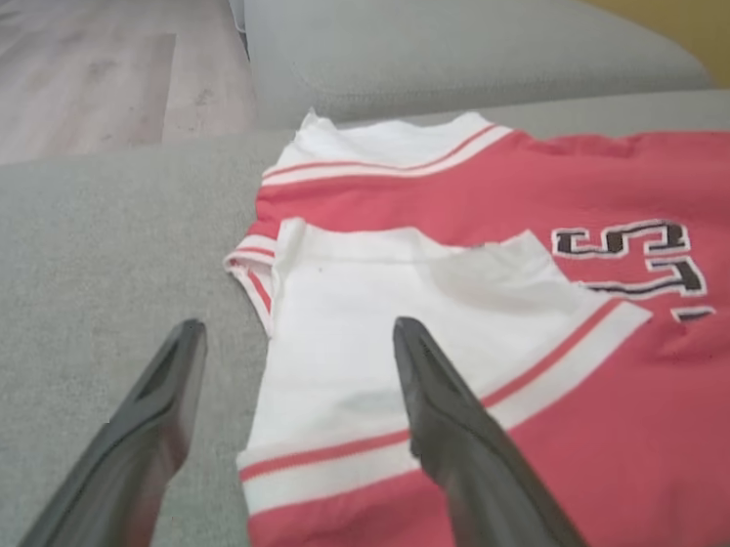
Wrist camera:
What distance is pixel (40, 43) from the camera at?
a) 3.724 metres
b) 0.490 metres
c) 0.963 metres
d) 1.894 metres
d) 1.894 metres
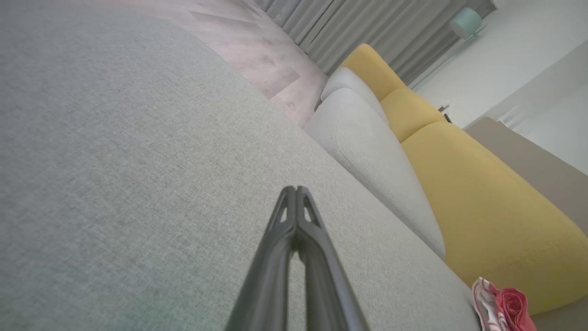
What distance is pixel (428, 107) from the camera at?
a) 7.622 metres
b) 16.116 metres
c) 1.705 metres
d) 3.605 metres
c) 1.705 metres
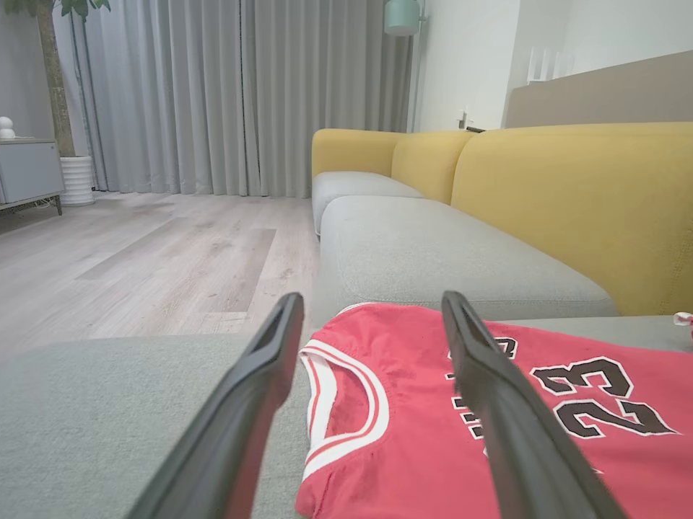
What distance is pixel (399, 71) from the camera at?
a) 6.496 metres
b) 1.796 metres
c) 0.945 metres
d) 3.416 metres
d) 3.416 metres
